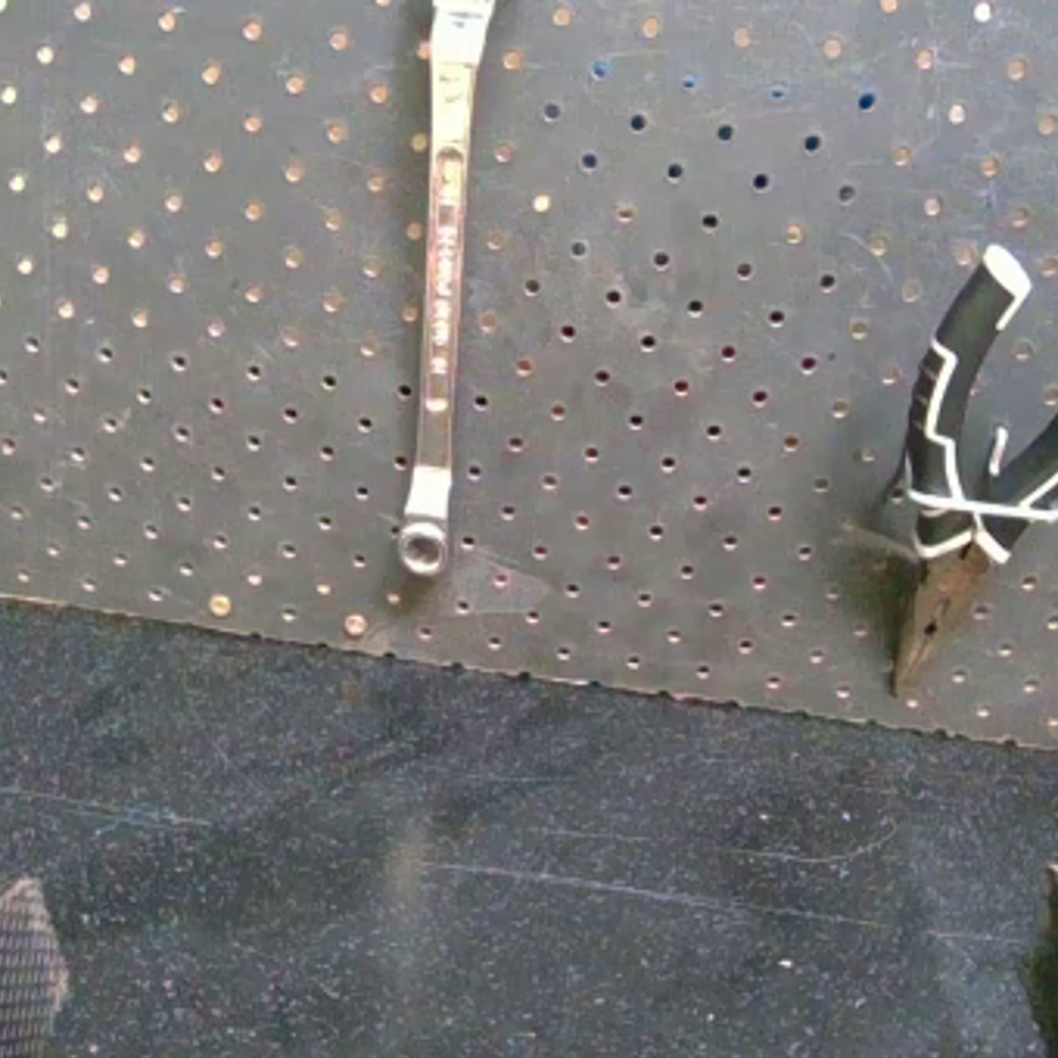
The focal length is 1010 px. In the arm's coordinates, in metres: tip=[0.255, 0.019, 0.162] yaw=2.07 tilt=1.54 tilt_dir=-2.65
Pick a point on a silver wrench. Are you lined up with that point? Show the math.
Silver wrench: pixel (452, 79)
Where the gripper would land if lowered vertically: below the picture
Offset right in the picture ≈ -0.040 m
Offset up in the picture ≈ 0.240 m
Picture right, in the arm's axes = (cos(yaw), sin(yaw)) = (cos(2.07), sin(2.07)) = (-0.479, 0.878)
Picture up, in the arm's axes = (-sin(yaw), cos(yaw)) = (-0.878, -0.479)
Move = offset right × picture right + offset up × picture up = -0.040 × (-0.479, 0.878) + 0.240 × (-0.878, -0.479) = (-0.192, -0.150) m
Target = tip + move = (0.255, 0.019) + (-0.192, -0.150) = (0.063, -0.131) m
Length of the move = √((-0.192)² + (-0.150)²) = 0.244 m
Lined up (within 0.02 m)? 0.244 ≥ 0.02, so no
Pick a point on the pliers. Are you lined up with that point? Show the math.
Pliers: pixel (978, 508)
Where the gripper would land if lowered vertically: below the picture
Offset right in the picture ≈ 0.130 m
Offset up in the picture ≈ 0.211 m
Picture right, in the arm's axes = (cos(yaw), sin(yaw)) = (cos(2.07), sin(2.07)) = (-0.479, 0.878)
Picture up, in the arm's axes = (-sin(yaw), cos(yaw)) = (-0.878, -0.479)
Move = offset right × picture right + offset up × picture up = 0.130 × (-0.479, 0.878) + 0.211 × (-0.878, -0.479) = (-0.248, 0.013) m
Target = tip + move = (0.255, 0.019) + (-0.248, 0.013) = (0.007, 0.032) m
Length of the move = √((-0.248)² + 0.013²) = 0.248 m
Lined up (within 0.02 m)? 0.248 ≥ 0.02, so no
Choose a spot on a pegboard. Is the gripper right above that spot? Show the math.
Pegboard: pixel (23, 222)
Where the gripper would land if lowered vertically: below the picture
Offset right in the picture ≈ -0.179 m
Offset up in the picture ≈ 0.263 m
Picture right, in the arm's axes = (cos(yaw), sin(yaw)) = (cos(2.07), sin(2.07)) = (-0.479, 0.878)
Picture up, in the arm's axes = (-sin(yaw), cos(yaw)) = (-0.878, -0.479)
Move = offset right × picture right + offset up × picture up = -0.179 × (-0.479, 0.878) + 0.263 × (-0.878, -0.479) = (-0.145, -0.283) m
Target = tip + move = (0.255, 0.019) + (-0.145, -0.283) = (0.110, -0.264) m
Length of the move = √((-0.145)² + (-0.283)²) = 0.318 m
Lined up (within 0.02 m)? 0.318 ≥ 0.02, so no
